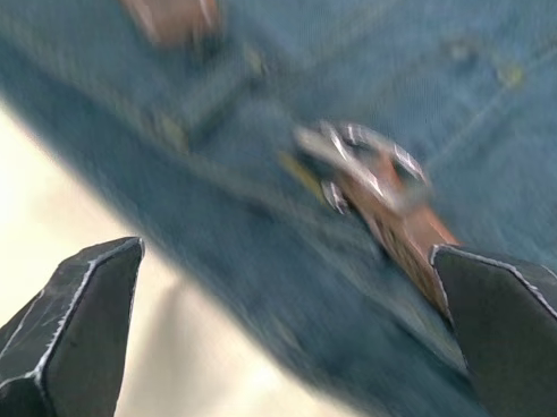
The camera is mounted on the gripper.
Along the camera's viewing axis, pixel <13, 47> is 5.8 inches out.
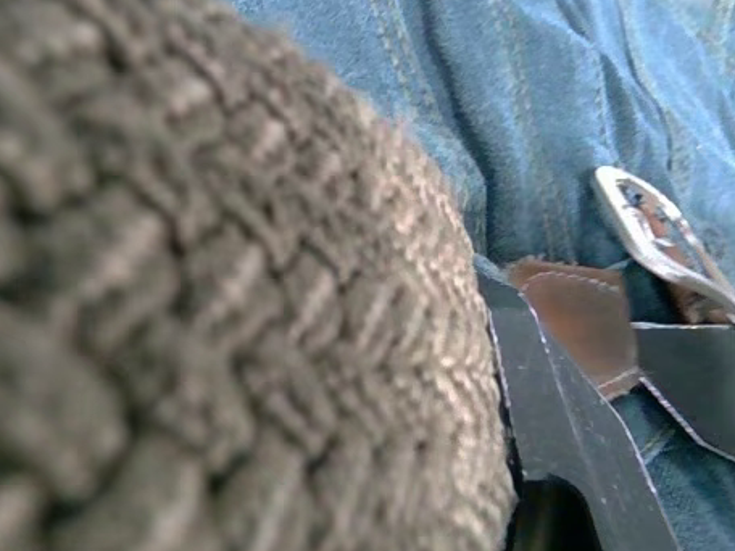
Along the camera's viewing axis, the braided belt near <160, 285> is 1.7 inches out.
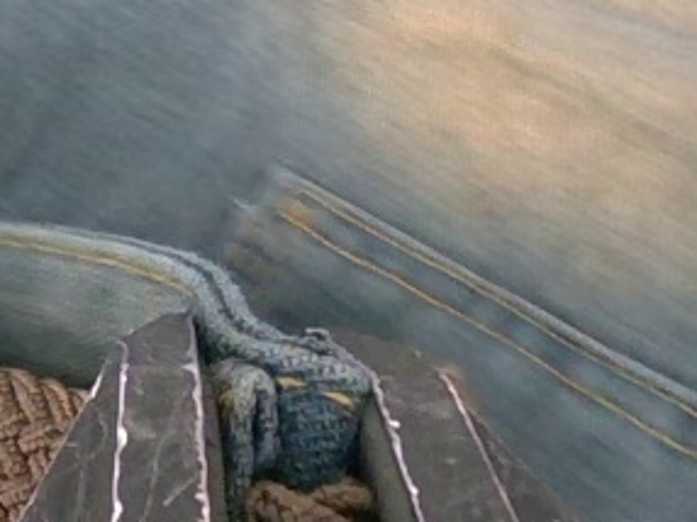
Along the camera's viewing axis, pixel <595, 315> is 5.5 inches out.
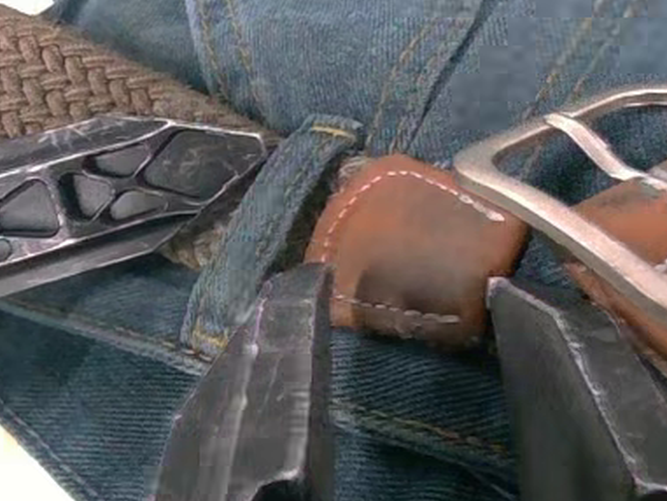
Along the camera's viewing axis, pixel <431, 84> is 5.2 inches out.
